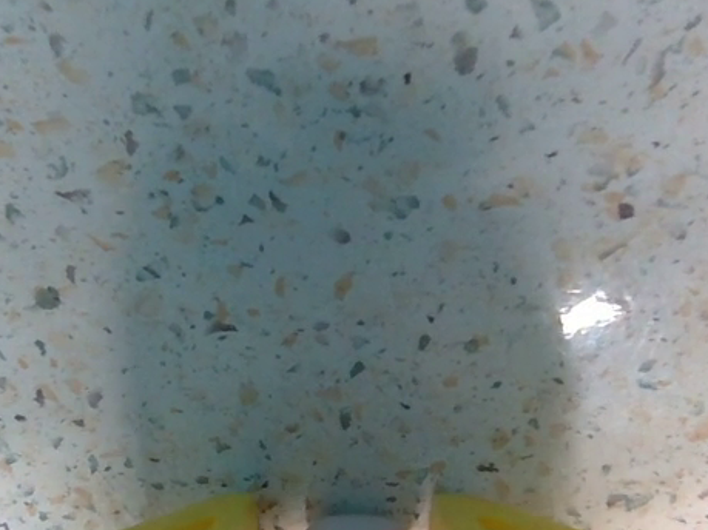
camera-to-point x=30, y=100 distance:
0.07 m
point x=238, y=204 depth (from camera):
0.08 m
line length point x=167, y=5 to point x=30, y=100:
0.02 m
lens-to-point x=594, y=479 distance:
0.09 m
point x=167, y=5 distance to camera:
0.07 m
